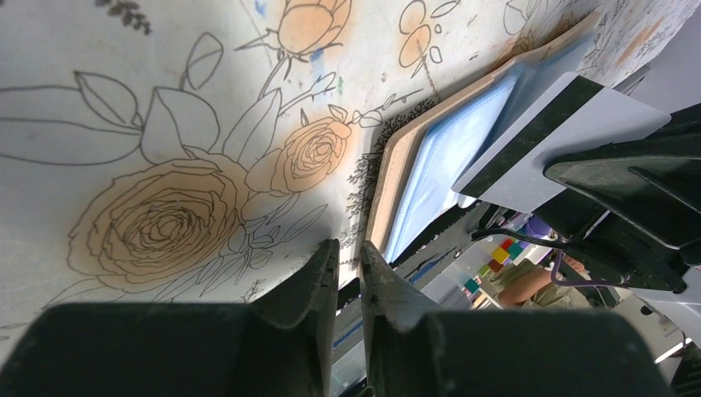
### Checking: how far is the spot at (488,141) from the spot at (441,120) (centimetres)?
6.8 cm

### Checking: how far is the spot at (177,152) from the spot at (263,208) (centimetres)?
3.5 cm

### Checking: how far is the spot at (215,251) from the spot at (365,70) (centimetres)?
6.5 cm

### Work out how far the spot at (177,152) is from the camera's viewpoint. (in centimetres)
7.1 cm

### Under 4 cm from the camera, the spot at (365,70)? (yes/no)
No

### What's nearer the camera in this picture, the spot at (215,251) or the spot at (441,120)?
The spot at (215,251)

